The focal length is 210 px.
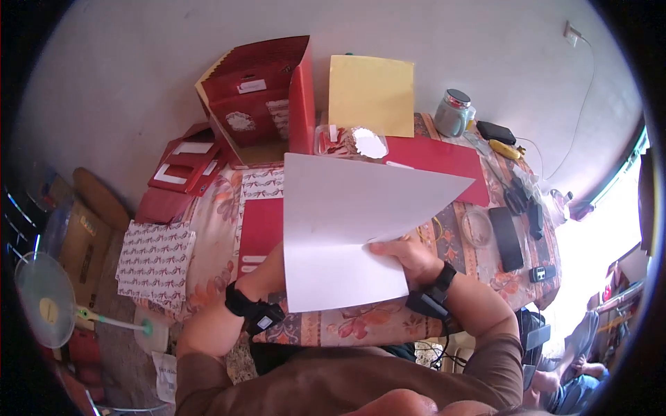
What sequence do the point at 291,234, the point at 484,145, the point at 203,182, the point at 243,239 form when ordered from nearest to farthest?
the point at 291,234, the point at 243,239, the point at 203,182, the point at 484,145

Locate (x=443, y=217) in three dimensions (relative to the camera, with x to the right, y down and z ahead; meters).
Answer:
(0.235, 0.032, 0.399)

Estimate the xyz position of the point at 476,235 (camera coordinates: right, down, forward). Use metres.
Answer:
(0.310, 0.070, 0.372)

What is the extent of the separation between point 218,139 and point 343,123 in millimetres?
346

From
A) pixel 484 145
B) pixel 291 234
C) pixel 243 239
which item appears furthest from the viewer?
pixel 484 145

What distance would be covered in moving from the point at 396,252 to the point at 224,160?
0.452m

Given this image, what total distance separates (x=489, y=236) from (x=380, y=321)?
0.962ft

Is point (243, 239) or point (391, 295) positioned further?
point (243, 239)

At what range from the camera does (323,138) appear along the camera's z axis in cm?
49.1

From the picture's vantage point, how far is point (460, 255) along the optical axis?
35.5cm

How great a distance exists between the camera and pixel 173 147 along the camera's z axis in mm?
521

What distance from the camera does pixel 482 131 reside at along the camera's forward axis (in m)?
0.541

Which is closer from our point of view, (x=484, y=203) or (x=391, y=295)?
(x=391, y=295)

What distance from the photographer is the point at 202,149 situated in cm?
49.6

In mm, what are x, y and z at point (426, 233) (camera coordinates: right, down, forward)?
(186, 61, 383)

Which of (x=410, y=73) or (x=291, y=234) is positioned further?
(x=410, y=73)

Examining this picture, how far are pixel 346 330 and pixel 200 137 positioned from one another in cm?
61.7

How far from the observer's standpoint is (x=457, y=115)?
0.460 metres

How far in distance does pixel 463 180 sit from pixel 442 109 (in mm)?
426

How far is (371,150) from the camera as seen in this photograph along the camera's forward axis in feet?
1.455

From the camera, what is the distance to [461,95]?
0.437 metres

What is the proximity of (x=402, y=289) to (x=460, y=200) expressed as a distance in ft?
0.868

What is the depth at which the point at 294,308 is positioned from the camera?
0.243 meters
